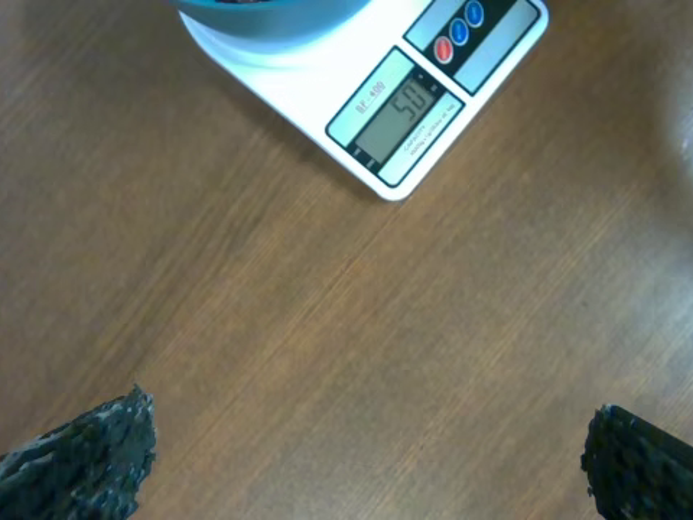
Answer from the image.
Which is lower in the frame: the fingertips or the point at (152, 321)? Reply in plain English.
The fingertips are lower in the frame.

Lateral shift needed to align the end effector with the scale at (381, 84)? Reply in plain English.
My estimate is 3 mm to the right.

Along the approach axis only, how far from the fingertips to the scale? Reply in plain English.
The scale is 227 mm ahead.

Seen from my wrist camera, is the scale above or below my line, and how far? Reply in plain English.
Move 44 mm up.

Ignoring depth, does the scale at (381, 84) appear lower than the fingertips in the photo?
No.

